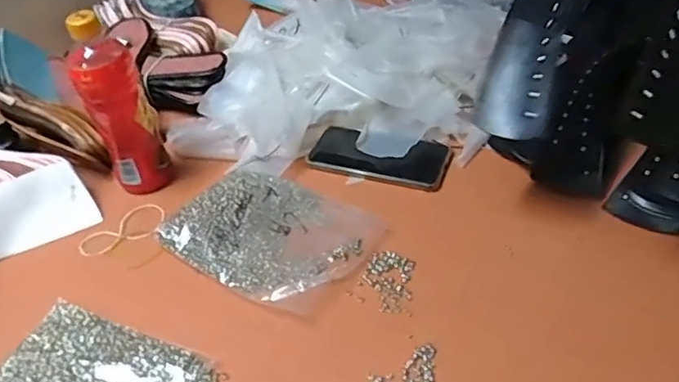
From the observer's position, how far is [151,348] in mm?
483

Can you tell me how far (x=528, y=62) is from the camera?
0.481m

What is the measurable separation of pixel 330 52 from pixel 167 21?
312 millimetres

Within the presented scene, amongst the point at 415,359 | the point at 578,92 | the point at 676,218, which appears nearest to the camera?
the point at 415,359

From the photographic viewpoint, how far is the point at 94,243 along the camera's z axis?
0.592 metres

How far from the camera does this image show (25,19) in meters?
0.865

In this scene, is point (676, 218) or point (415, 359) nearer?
point (415, 359)

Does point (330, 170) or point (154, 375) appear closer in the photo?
point (154, 375)

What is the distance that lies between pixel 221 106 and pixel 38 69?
27.2 cm

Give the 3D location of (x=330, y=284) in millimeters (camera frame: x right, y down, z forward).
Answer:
(-9, 86, 520)

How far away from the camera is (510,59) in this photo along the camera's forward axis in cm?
48.9

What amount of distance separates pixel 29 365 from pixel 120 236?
0.541ft

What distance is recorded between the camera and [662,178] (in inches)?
20.45

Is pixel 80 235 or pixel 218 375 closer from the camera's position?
pixel 218 375

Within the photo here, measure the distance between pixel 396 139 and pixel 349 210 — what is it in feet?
0.364

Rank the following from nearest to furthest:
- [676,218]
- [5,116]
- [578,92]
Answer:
[676,218]
[578,92]
[5,116]

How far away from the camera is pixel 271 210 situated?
591mm

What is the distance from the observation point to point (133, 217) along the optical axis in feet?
2.030

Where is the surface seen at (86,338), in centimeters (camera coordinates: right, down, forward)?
(-22.1, 12.8, 48.7)

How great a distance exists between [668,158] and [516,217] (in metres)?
0.141

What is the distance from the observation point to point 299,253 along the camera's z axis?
55.6 cm

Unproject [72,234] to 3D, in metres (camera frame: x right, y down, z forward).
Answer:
(-0.291, 0.047, 0.608)

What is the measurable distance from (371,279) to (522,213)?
0.164m
